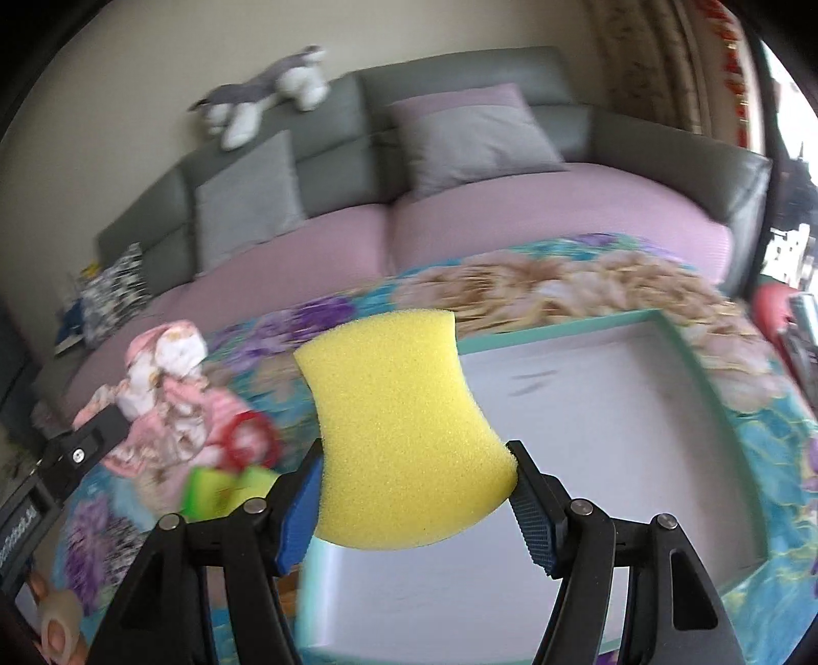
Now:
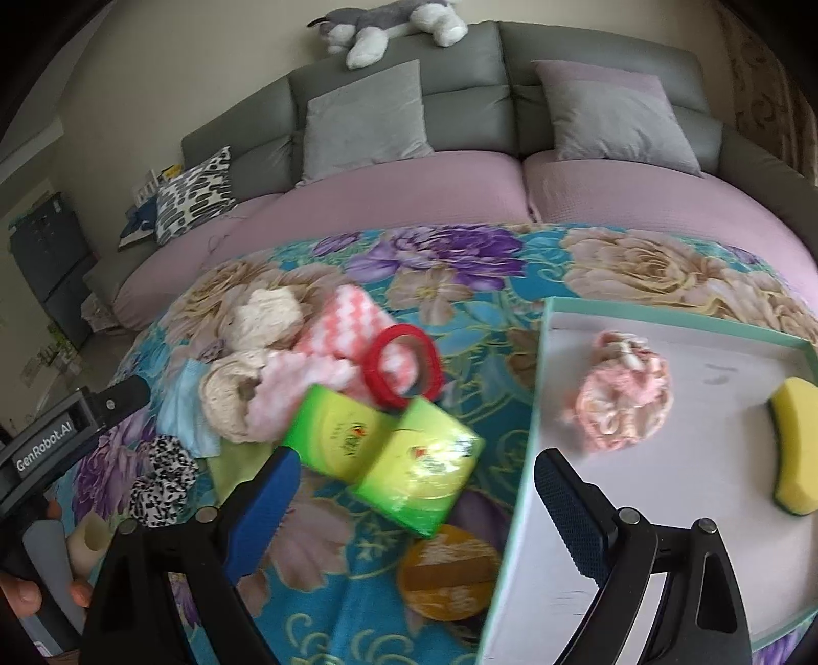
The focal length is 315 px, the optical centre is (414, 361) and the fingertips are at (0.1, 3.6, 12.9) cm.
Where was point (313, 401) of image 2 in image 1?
[194, 479]
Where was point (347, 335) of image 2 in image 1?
[215, 425]
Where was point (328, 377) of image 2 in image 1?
[204, 459]
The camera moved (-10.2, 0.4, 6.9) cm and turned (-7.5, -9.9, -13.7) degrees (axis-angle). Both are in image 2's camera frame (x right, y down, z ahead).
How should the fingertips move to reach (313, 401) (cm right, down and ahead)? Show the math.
Match in image 1: (194, 479)
Lens distortion: too large to triangulate
Depth by eye ~ 17.3 cm
Right of the camera ~ -5.8 cm
Down from the camera ~ 2.3 cm
From the fingertips = (right, down, depth) - fingertips = (-5.8, 2.3, 17.3) - (0.1, 3.6, 12.9) = (-5.9, -1.3, 4.4) cm
Would closing now pinch that exact spot? no
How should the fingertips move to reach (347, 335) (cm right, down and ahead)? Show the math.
Match in image 1: (215, 425)
Lens distortion: too large to triangulate
Depth by eye ~ 20.3 cm
Right of the camera = (x - centre x) * depth / focal length = (347 - 414) * 20.3 / 315 = -4.3 cm
Down from the camera = (y - centre y) * depth / focal length = (335 - 361) * 20.3 / 315 = -1.7 cm
From the fingertips = (right, down, depth) - fingertips = (-4.3, -1.7, 20.3) - (0.1, 3.6, 12.9) = (-4.4, -5.3, 7.4) cm
Would closing now pinch that exact spot? no
